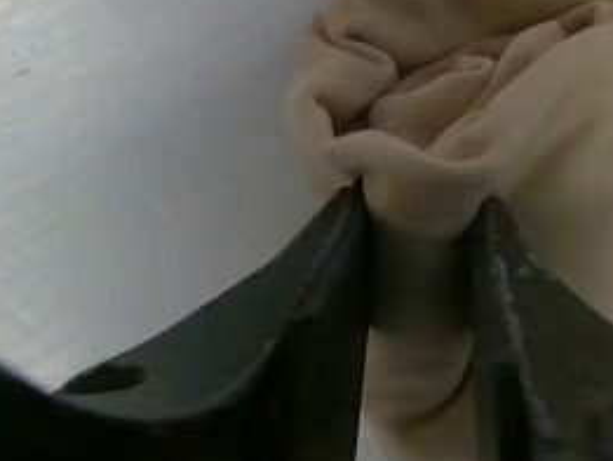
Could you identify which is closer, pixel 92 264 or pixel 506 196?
pixel 506 196

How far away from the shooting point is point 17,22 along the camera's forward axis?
6.53 inches

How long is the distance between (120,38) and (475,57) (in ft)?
0.209

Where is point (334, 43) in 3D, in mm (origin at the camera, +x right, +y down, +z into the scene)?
(5, -34, 165)

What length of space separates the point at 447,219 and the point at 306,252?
3.0 cm

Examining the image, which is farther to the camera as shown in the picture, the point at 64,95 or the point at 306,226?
the point at 64,95

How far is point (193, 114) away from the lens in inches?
6.89

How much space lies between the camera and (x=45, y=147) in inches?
6.81

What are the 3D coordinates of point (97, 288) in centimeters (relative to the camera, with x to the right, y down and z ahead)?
(-3.8, 1.0, 18.2)

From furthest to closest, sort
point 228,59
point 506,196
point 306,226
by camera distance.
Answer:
point 228,59 → point 506,196 → point 306,226

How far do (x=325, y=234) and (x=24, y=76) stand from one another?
71mm

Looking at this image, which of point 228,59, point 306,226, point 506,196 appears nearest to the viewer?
point 306,226

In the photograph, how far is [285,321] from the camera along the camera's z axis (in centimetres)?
9.8

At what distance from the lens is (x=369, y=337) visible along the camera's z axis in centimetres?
15.1

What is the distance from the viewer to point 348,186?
146 mm

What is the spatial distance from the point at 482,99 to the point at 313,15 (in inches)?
1.49

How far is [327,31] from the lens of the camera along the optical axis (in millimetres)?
166

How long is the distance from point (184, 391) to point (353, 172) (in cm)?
7.4

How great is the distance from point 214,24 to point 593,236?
0.080m

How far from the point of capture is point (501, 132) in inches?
5.81

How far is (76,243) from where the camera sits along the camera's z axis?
17.9 cm

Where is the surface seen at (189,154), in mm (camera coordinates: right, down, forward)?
(-21, -15, 177)
